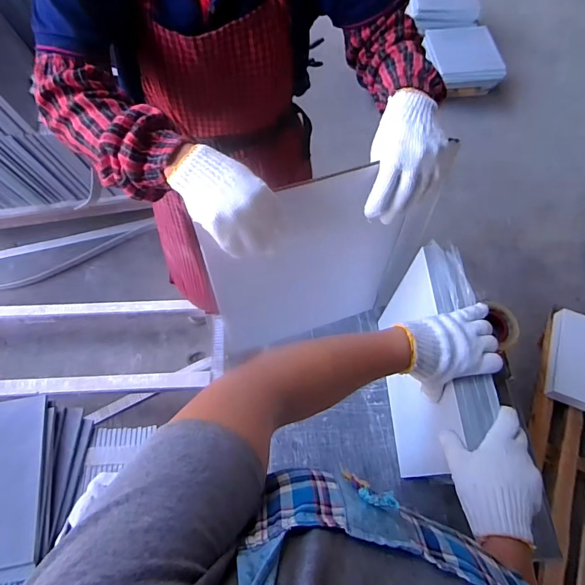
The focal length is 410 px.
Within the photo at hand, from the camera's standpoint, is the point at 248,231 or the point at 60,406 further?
the point at 60,406

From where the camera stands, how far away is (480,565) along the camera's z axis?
281 millimetres

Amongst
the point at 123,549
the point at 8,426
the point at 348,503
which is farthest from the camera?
the point at 8,426

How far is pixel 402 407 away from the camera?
0.800m

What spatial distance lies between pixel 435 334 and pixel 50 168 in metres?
1.402

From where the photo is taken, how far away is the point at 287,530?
23.6cm

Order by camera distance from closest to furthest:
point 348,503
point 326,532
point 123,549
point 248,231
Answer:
point 123,549
point 326,532
point 348,503
point 248,231

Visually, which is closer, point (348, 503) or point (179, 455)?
point (179, 455)

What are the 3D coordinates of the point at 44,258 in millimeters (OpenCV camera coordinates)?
(-979, -135, 1612)

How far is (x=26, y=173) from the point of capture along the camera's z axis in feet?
4.450

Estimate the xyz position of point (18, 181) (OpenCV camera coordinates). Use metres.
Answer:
(-0.922, -0.373, 1.373)

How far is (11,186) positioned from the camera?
1373 mm

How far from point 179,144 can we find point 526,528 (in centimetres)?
54.9

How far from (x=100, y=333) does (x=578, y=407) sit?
5.695 feet

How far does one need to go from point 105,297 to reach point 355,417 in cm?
121.8

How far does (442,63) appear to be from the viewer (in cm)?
207.8

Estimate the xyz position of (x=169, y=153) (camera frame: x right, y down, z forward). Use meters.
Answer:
(-0.134, -0.152, 0.445)

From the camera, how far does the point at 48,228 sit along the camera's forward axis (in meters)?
1.605

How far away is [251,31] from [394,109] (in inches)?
9.19

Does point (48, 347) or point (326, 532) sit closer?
point (326, 532)

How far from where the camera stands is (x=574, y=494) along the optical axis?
1316 millimetres

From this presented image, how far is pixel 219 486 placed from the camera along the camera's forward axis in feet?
0.786

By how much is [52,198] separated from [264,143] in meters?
1.045
